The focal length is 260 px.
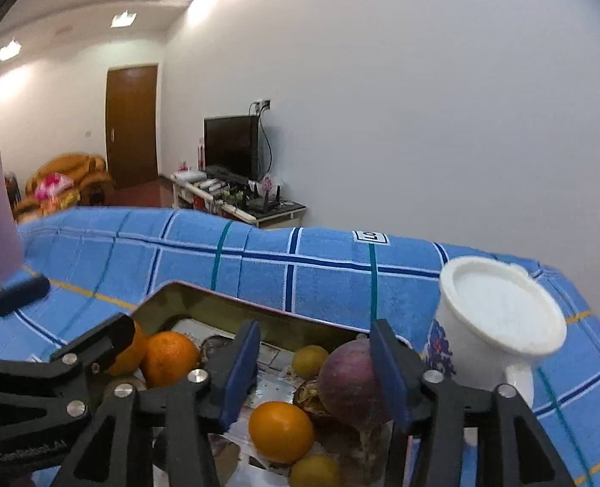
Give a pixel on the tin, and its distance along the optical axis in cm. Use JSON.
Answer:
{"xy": [190, 300], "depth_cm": 20.9}

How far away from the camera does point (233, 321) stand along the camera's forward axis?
205 millimetres

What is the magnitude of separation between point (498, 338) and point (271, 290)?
189 mm

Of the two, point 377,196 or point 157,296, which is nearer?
point 157,296

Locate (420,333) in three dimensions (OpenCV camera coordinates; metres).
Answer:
(0.109, 0.081, 0.211)

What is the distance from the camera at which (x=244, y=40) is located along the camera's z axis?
5.277ft

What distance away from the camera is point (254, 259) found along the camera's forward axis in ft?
0.823

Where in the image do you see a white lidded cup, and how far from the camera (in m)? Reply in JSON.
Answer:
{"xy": [497, 306], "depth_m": 0.125}

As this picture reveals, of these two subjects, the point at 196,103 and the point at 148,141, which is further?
the point at 148,141

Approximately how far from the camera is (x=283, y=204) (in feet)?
5.257

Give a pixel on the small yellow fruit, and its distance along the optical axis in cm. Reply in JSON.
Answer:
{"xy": [308, 359], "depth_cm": 17.2}

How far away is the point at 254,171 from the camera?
1.670 meters

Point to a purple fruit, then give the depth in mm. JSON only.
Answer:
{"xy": [354, 383], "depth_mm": 110}

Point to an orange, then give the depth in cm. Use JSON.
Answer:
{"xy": [280, 431], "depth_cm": 11.1}

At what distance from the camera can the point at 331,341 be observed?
0.179m

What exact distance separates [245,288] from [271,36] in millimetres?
1889

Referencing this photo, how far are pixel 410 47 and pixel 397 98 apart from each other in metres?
0.270

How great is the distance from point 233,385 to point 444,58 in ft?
4.024

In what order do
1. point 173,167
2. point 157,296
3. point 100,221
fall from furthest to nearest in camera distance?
1. point 173,167
2. point 100,221
3. point 157,296

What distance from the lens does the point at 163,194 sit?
334.8cm

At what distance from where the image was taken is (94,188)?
244.7 centimetres

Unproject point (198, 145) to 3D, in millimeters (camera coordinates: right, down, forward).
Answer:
(-1107, -1071, 2554)
